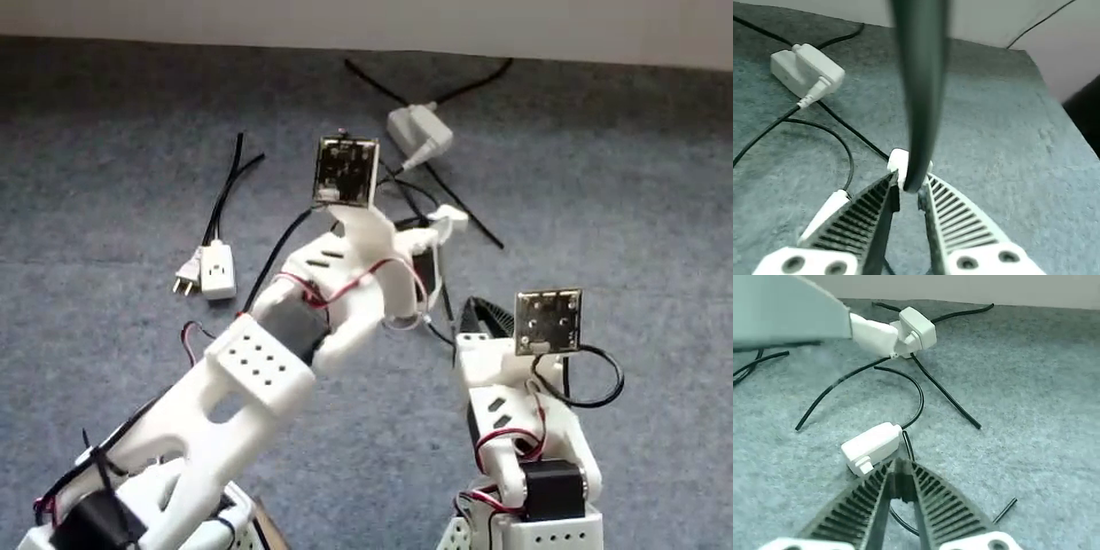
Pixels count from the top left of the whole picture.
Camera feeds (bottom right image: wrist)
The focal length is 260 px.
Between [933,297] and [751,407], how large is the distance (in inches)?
12.55

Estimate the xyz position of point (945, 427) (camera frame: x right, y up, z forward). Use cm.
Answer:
(2.4, -1.5, 26.8)

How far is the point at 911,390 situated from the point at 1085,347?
25.0cm

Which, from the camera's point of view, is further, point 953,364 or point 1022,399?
point 953,364

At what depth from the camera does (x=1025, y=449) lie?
251mm

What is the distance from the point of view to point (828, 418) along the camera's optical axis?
276 mm

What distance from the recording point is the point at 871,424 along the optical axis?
0.888 feet

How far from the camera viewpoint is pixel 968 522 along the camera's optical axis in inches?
3.21

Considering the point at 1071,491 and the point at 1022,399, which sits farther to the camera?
the point at 1022,399

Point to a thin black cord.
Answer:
(908, 445)

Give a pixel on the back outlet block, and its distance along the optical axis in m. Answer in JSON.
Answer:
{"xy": [917, 328], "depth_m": 0.291}

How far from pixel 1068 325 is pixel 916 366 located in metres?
0.245

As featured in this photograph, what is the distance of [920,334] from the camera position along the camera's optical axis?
0.945 ft

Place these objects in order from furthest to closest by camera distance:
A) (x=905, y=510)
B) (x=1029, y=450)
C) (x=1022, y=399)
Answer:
(x=1022, y=399), (x=1029, y=450), (x=905, y=510)

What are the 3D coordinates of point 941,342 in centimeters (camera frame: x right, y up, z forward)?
(2.6, 9.9, 36.4)

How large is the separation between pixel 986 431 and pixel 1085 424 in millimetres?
106

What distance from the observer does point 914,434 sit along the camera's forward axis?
0.262m

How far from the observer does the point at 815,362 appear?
0.338 metres

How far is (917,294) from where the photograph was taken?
0.436 meters
